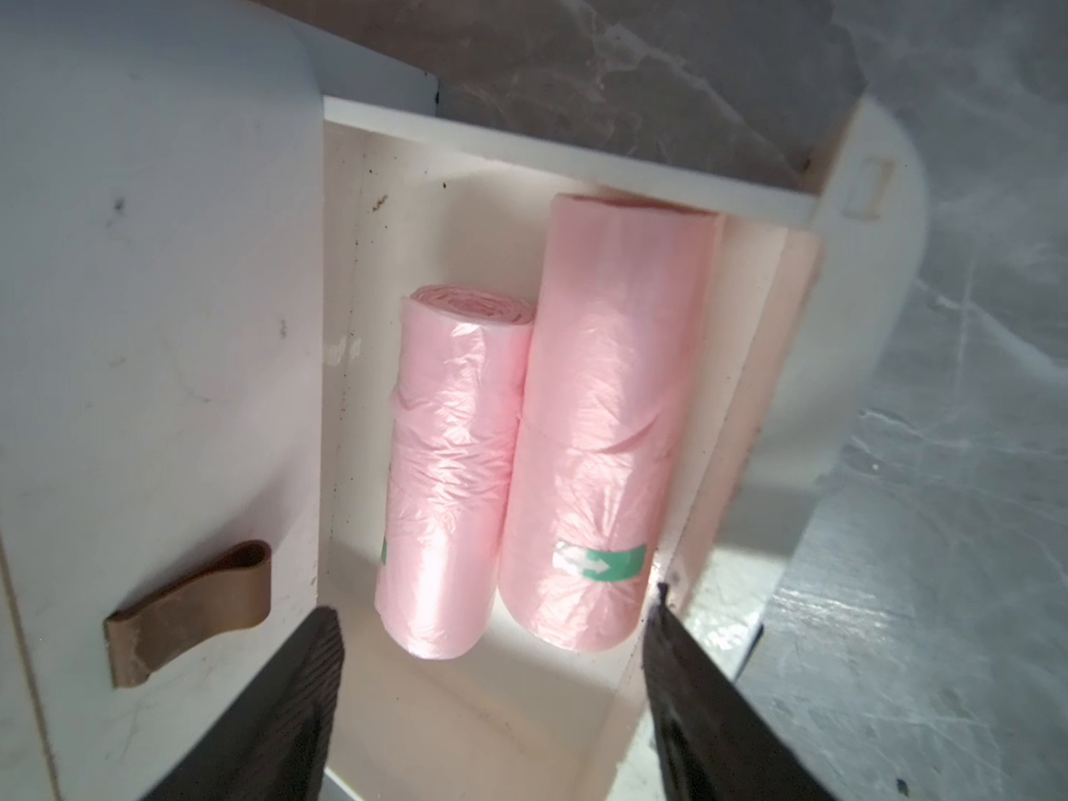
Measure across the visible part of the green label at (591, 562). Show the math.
Actual span ≈ 2.7 cm
Edges: (553, 561), (643, 564)
Span in the image = √((643 − 553)² + (564 − 561)²) = 90 px
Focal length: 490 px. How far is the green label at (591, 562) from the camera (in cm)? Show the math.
Depth = focal length × actual span / span in the image = 490 × 2.7 / 90 = 14.7 cm
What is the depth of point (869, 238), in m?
0.081
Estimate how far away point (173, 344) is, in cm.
10.6
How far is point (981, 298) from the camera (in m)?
0.132
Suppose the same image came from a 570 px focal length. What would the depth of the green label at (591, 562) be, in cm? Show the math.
Depth = focal length × actual span / span in the image = 570 × 2.7 / 90 = 17.1 cm
